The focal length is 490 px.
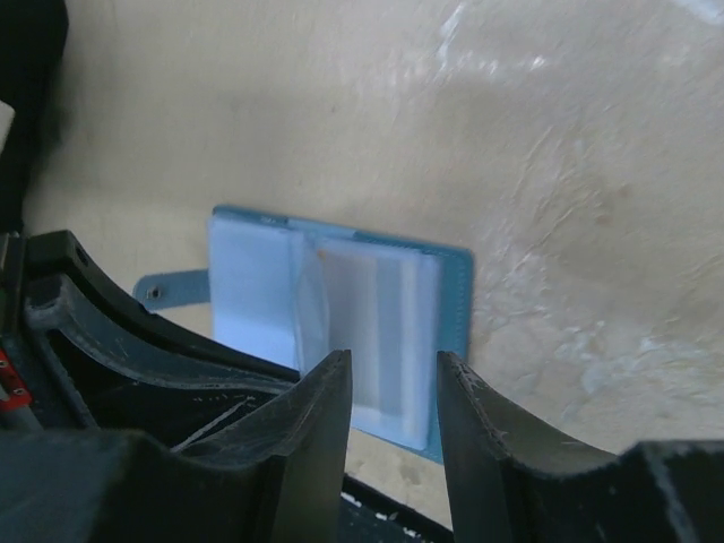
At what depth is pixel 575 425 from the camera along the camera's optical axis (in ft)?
0.620

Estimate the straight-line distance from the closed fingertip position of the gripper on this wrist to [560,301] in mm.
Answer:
73

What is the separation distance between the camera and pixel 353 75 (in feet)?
0.674

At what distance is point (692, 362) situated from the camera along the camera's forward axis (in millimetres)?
155

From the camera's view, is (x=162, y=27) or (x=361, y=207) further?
(x=162, y=27)

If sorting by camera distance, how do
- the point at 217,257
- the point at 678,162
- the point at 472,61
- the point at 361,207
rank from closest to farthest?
the point at 678,162 → the point at 472,61 → the point at 361,207 → the point at 217,257

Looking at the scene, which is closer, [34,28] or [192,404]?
[192,404]

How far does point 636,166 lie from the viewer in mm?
149

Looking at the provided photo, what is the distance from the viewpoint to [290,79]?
0.746ft

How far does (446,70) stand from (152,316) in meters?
0.144

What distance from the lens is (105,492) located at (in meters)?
0.032

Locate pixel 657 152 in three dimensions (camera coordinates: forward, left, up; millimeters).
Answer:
(144, -91, 37)

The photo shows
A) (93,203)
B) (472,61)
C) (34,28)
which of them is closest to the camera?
(472,61)

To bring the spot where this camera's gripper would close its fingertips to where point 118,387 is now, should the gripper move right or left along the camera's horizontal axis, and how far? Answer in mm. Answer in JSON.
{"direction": "left", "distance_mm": 85}

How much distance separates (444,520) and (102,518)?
25.8 centimetres

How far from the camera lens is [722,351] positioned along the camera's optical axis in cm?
14.8

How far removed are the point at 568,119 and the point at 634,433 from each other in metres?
0.117

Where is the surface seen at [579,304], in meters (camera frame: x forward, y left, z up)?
(0.173, -0.080, -0.012)

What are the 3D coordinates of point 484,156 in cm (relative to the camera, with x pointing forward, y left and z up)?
(18.0, -4.6, 4.3)

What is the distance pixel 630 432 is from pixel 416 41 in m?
0.167

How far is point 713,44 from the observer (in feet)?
0.421

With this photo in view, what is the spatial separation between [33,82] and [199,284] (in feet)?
0.635

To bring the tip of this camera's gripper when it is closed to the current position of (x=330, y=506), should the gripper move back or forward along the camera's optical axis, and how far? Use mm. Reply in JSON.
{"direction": "back", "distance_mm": 56}

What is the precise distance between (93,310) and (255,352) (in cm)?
14.5

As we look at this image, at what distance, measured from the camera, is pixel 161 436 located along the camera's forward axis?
182 millimetres

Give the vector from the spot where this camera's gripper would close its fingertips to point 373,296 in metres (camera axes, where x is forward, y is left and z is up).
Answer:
(0.083, 0.003, 0.016)
